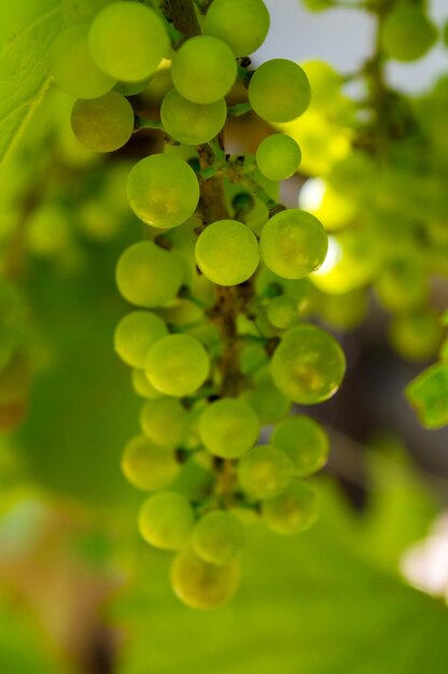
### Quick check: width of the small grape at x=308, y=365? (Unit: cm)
Around 1.3 cm across.

